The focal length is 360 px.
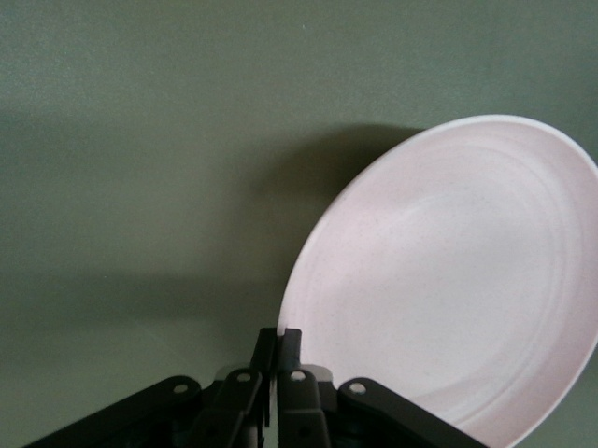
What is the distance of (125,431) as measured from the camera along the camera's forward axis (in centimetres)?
9.3

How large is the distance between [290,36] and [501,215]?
0.490ft

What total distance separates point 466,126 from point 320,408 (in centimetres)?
13.2

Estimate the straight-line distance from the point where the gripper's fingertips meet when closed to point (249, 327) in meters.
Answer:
0.064

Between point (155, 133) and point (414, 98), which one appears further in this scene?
point (414, 98)

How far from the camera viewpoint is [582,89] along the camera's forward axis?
22.6 centimetres

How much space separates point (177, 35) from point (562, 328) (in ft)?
0.889

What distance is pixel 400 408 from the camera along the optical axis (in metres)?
0.101

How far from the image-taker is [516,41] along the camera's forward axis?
0.210 m

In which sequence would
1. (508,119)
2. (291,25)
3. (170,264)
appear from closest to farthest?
(508,119) < (291,25) < (170,264)

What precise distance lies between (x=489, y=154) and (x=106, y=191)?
19.5 cm

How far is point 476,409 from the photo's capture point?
0.219 metres

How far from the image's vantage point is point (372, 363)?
206mm

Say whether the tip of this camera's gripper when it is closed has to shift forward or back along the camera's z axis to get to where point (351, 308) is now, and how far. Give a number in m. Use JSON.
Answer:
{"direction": "forward", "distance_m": 0.033}

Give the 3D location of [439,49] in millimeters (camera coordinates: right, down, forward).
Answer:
(77, -100, 202)

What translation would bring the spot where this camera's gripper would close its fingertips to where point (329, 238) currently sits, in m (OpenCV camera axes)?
(0.024, -0.057, 0.013)

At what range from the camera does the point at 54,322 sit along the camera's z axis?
0.655 feet

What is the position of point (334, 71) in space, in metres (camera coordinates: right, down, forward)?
(0.018, -0.084, 0.194)

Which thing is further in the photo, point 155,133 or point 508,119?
point 155,133

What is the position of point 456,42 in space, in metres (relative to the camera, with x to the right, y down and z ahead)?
(0.087, -0.105, 0.203)

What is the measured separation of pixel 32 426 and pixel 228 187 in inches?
7.26

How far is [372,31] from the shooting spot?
192mm

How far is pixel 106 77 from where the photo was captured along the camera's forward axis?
0.173 meters

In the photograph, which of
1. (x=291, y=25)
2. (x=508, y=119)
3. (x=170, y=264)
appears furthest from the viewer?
(x=170, y=264)

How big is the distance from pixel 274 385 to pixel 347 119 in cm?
14.2

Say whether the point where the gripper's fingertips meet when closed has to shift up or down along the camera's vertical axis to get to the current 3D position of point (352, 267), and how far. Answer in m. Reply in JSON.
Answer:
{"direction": "up", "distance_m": 0.041}

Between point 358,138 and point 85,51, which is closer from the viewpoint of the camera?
point 85,51
